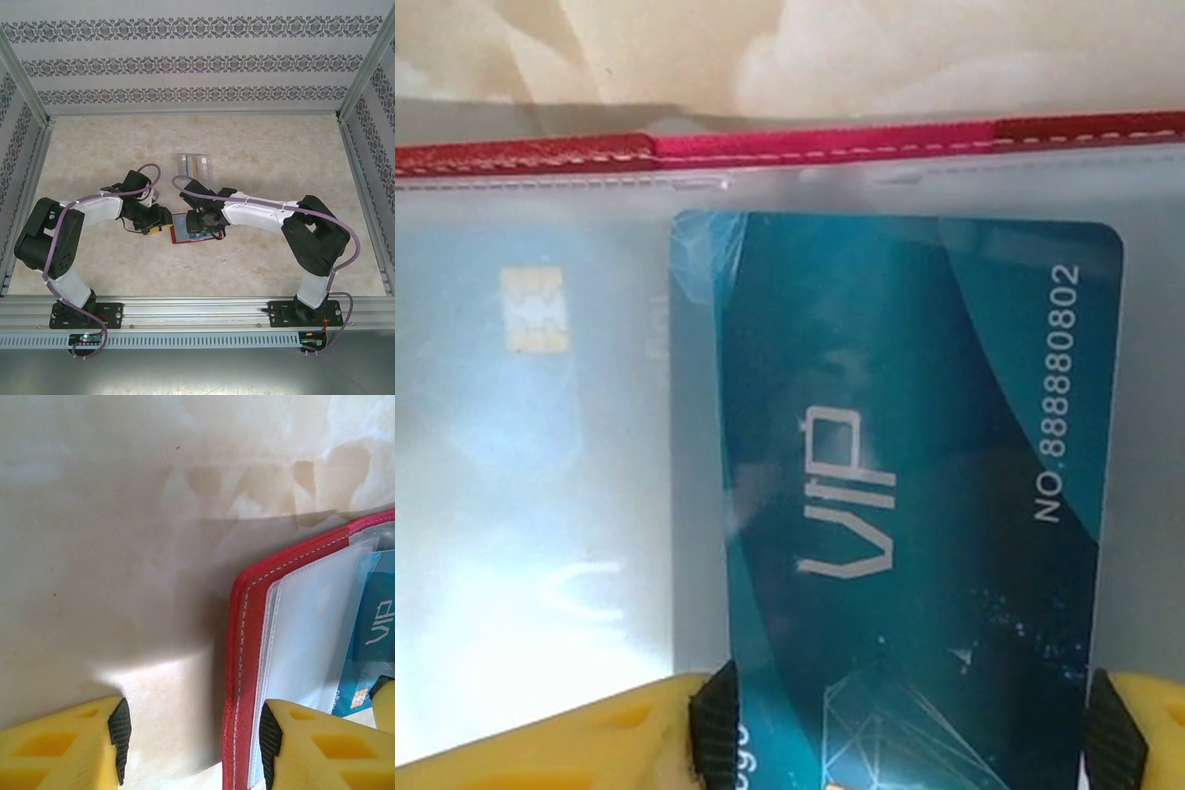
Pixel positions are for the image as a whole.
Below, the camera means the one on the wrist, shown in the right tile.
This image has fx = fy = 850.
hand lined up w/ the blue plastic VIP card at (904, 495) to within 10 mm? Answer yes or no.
No

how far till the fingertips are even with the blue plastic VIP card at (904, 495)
Approx. 1.2 cm.

